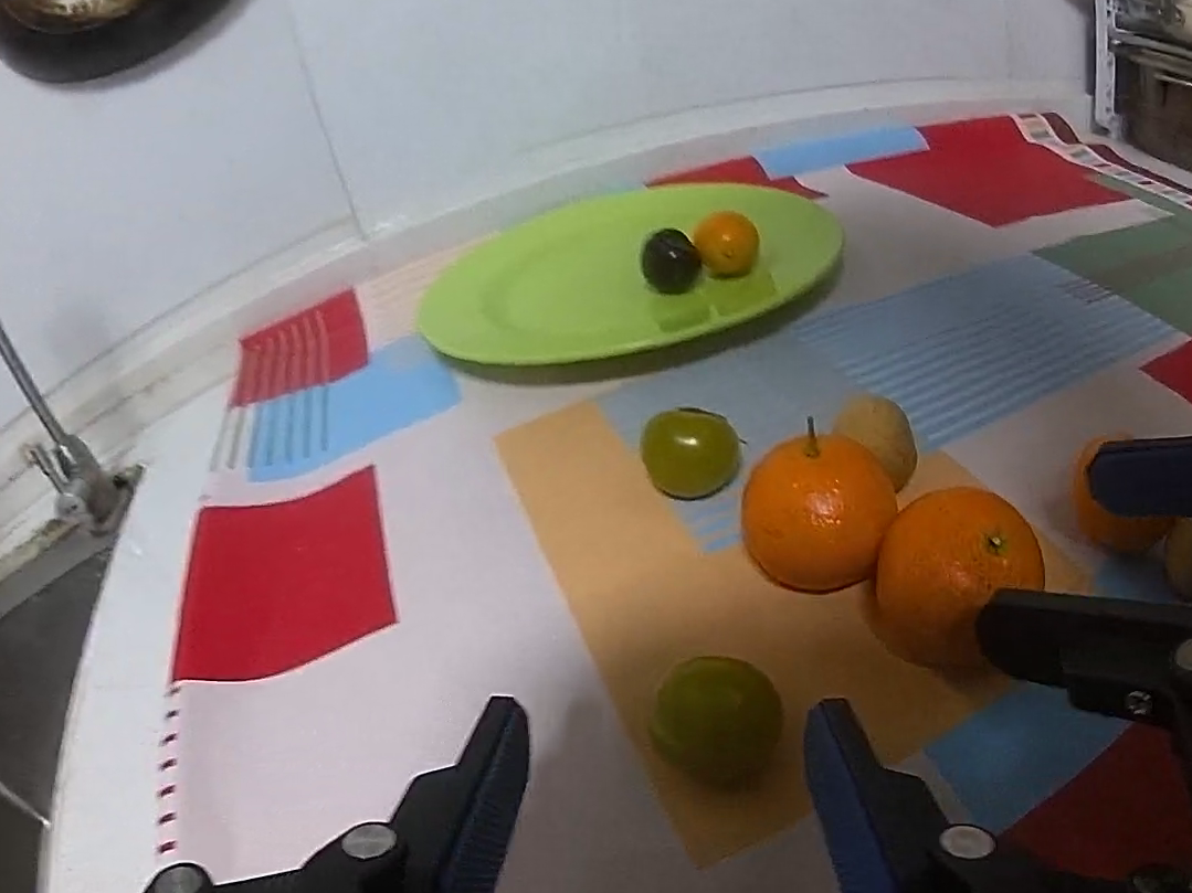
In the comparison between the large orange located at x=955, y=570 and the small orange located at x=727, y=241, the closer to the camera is the large orange.
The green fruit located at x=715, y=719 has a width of 2.7 cm.
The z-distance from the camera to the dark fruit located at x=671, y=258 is 29.0 cm.
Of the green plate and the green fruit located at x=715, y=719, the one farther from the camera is the green plate.
